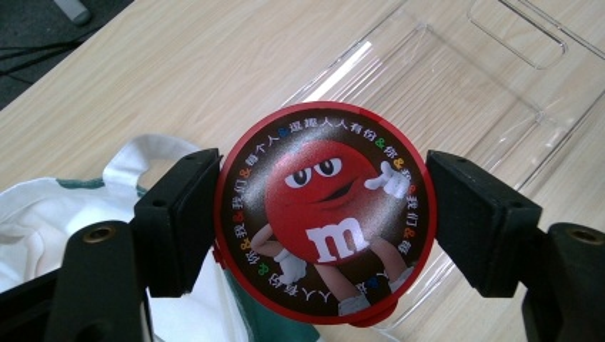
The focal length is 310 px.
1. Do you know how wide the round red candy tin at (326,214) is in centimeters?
5.9 cm.
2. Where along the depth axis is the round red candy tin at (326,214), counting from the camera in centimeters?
8.0 cm.
